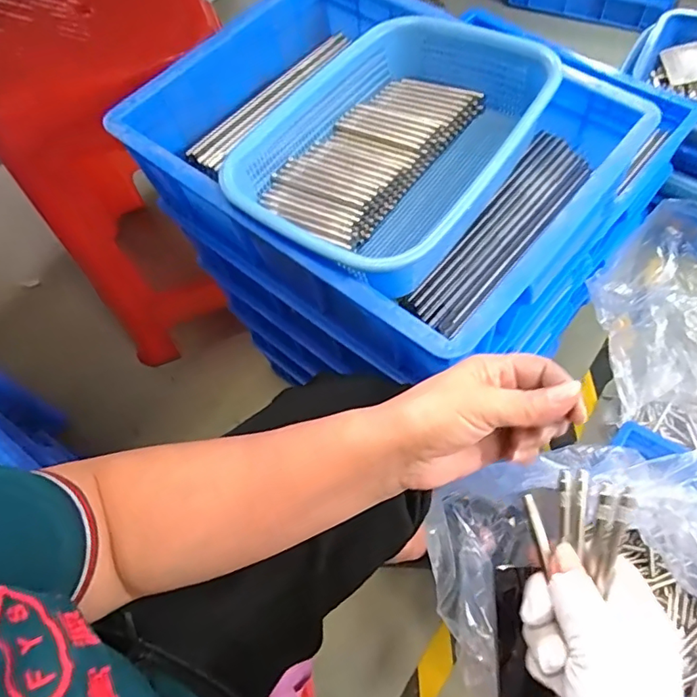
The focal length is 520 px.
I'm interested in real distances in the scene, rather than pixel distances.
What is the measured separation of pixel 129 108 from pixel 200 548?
0.403m

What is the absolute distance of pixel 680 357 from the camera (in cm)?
78.5

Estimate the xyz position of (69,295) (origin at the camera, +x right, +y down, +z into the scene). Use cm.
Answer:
(-54.0, -10.1, 107.7)

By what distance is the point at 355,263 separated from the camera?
0.371 metres

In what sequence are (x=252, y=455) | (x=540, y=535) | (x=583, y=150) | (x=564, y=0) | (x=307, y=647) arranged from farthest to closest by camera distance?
1. (x=564, y=0)
2. (x=583, y=150)
3. (x=307, y=647)
4. (x=252, y=455)
5. (x=540, y=535)

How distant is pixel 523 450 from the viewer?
32.9 centimetres

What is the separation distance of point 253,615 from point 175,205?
0.400 metres

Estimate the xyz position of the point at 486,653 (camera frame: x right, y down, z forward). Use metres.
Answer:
(0.167, 0.371, 0.600)

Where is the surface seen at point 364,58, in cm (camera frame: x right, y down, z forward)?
(1.8, -28.6, 52.5)

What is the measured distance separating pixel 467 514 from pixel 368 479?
43.5 centimetres

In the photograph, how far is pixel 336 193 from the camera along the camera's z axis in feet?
1.531

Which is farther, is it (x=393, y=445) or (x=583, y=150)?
(x=583, y=150)

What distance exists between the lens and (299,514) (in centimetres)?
31.8

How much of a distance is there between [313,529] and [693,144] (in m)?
0.789

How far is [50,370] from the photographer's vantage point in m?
1.115

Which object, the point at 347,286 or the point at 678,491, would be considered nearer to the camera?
the point at 347,286

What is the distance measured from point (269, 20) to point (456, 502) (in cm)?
60.9

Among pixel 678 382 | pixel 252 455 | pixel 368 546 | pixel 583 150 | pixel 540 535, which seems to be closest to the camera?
pixel 540 535

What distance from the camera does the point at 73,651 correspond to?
221 millimetres

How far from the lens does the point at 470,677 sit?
62.2cm

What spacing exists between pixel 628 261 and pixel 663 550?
0.473m

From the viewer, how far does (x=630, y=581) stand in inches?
10.54

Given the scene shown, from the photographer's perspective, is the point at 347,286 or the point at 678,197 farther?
the point at 678,197
